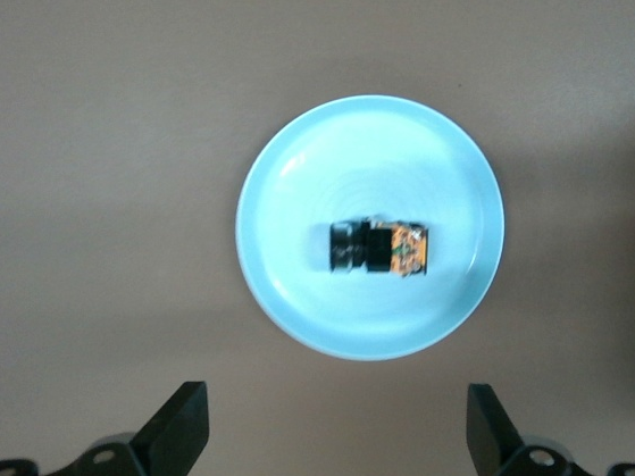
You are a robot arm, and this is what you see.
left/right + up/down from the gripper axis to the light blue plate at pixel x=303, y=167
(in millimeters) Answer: left by 33 mm and up by 101 mm
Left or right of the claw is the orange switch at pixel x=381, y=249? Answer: right
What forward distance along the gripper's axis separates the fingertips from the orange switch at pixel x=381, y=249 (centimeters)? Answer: 13.7 cm
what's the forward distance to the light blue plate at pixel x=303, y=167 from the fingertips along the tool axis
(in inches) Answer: 6.2 in
